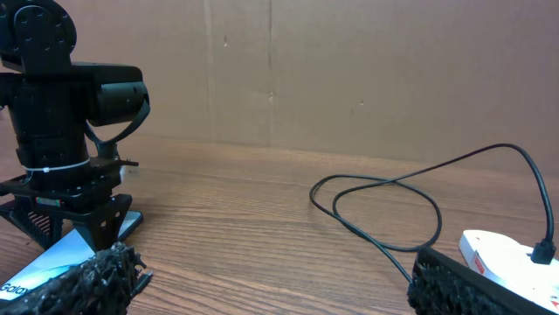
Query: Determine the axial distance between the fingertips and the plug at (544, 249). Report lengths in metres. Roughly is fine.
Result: Along the gripper's pointing direction, the plug at (544, 249) lies ahead of the fingertips by 0.15 metres.
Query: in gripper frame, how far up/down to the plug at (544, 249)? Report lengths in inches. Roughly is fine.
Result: The up/down move of the end effector in its own frame that lines it up with the plug at (544, 249) is 5 inches down.
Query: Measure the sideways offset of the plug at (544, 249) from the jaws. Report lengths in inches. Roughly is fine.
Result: Measured left/right from the fingertips, the plug at (544, 249) sits 10 inches to the right.
